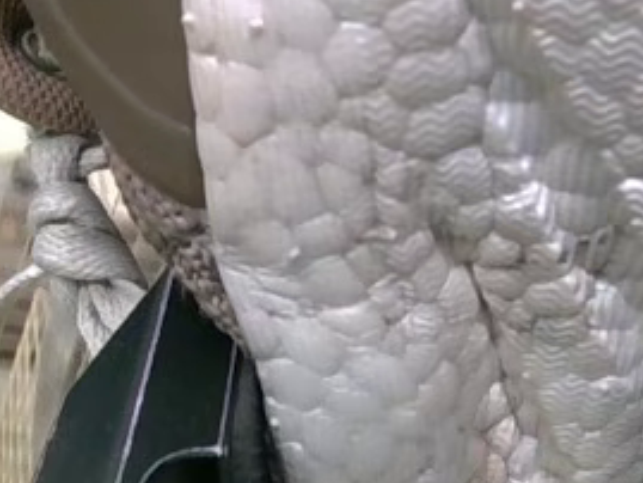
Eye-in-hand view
What's the distance to the spot at pixel 479,364 from the camera position?
A: 24 mm
B: 67 mm
C: 14 mm
D: 40 mm
Answer: B
What's the distance to the spot at pixel 476,343 from the camera position?
A: 66 mm
B: 102 mm
Answer: A
What's the distance to the spot at pixel 127,369 from the camera position?
A: 50 mm
B: 70 mm
Answer: B
What's the distance to the spot at pixel 548,371 from the camera position?
A: 140 mm
B: 66 mm
Answer: B
